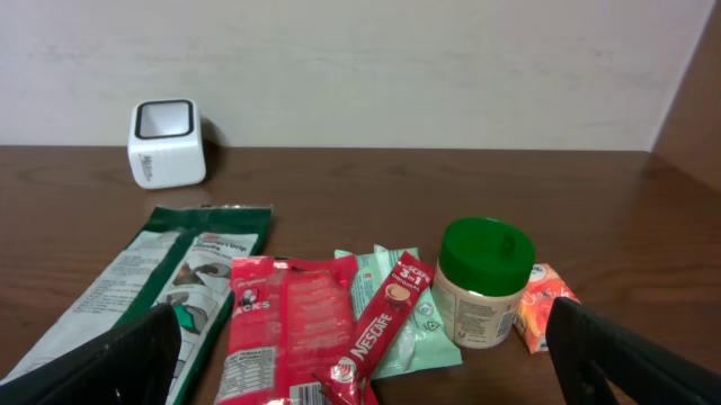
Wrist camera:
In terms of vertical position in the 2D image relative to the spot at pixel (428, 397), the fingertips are further up.
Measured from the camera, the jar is 25.0 centimetres away.
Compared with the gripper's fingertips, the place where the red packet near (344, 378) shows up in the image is lower.
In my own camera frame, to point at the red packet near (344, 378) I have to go down.
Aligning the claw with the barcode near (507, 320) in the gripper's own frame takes 11.0 centimetres to the right and 12.1 centimetres down.
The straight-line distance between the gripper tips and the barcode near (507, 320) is 21.3 centimetres.
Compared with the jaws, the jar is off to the right.
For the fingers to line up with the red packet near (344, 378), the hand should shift 0.8 centimetres to the left.
